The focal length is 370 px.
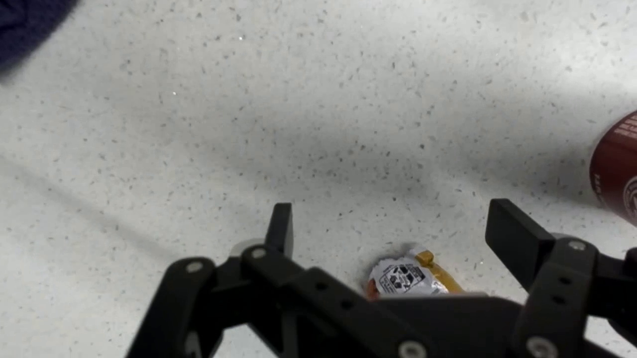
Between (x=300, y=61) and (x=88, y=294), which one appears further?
(x=88, y=294)

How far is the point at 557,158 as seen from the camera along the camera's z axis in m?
0.181

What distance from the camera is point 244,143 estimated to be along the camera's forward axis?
0.199m

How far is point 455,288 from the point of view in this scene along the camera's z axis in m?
0.203

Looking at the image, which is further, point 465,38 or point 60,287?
point 60,287

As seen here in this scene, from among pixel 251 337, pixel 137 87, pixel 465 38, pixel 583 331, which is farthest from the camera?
pixel 251 337

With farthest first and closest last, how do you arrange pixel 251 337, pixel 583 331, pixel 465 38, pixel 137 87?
pixel 251 337, pixel 137 87, pixel 465 38, pixel 583 331

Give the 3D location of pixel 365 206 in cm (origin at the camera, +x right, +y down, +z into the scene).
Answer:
(2.5, 1.5, 20.2)

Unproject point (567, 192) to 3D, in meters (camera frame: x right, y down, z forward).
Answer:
(0.125, 0.007, 0.186)

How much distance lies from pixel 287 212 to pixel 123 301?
0.165m

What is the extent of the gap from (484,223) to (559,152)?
5.0cm

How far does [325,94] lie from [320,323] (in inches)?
5.01

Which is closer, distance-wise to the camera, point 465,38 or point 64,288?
point 465,38

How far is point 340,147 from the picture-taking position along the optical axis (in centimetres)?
19.3

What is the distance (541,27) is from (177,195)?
20.5 cm

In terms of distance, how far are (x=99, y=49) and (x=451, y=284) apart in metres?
0.227

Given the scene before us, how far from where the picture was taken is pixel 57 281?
24.1cm

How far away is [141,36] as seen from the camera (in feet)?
0.614

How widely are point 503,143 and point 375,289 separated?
10.3 cm

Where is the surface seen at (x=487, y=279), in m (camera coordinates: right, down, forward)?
(0.094, 0.056, 0.206)

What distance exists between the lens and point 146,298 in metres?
0.239

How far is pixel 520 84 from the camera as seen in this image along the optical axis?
0.173 metres

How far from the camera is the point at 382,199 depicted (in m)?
0.199
